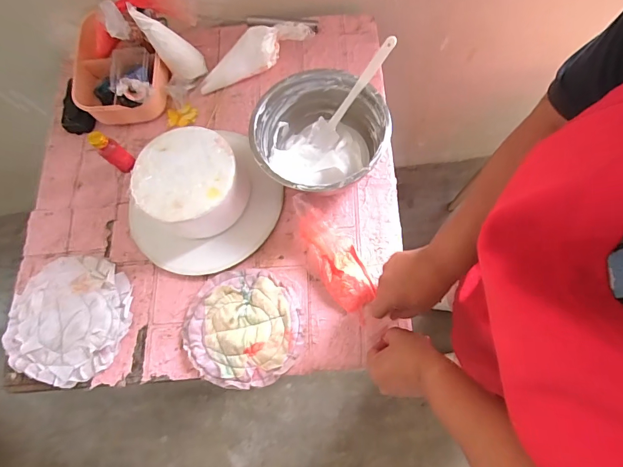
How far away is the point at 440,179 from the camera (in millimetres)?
1308

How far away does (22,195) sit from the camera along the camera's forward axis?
4.485ft

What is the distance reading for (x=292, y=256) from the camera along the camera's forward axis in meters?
0.58

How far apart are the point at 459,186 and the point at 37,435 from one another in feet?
5.20

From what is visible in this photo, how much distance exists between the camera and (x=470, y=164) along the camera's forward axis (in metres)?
1.30

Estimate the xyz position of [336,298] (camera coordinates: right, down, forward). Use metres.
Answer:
(0.037, 0.093, 0.544)

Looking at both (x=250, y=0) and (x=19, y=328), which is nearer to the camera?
(x=19, y=328)

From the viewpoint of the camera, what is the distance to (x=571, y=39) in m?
0.80

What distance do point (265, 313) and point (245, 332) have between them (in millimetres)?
37

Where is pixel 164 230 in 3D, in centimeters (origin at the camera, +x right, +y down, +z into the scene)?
(-22.4, -0.4, 60.9)

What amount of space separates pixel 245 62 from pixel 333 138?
9.05 inches

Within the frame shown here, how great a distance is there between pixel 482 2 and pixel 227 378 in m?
0.82

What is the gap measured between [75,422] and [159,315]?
3.154 feet

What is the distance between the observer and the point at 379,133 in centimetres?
56.2

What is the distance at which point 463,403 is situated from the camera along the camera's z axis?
357 mm

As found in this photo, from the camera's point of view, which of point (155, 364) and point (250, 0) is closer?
point (155, 364)

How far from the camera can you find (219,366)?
1.774ft

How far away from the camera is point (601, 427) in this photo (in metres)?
0.17

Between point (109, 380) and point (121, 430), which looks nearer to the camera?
point (109, 380)

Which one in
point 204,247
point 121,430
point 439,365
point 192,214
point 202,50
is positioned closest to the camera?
point 439,365

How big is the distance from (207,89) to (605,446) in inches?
27.90

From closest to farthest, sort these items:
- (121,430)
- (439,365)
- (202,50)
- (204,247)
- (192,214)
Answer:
(439,365), (192,214), (204,247), (202,50), (121,430)

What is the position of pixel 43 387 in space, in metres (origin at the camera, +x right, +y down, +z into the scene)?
(-0.376, 0.217, 0.573)
